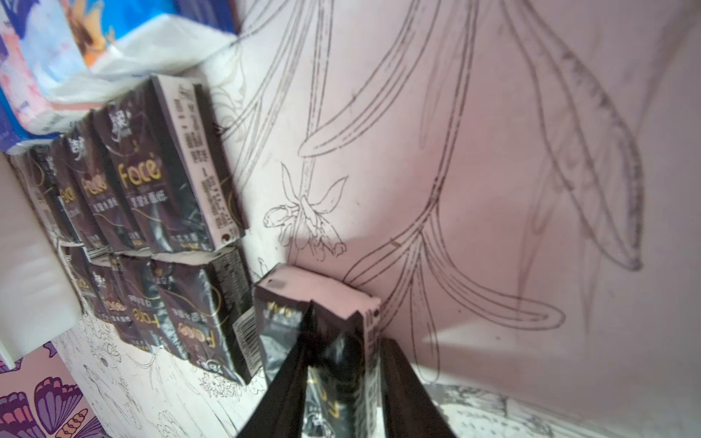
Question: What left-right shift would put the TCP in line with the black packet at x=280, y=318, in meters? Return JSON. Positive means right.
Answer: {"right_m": -0.024}

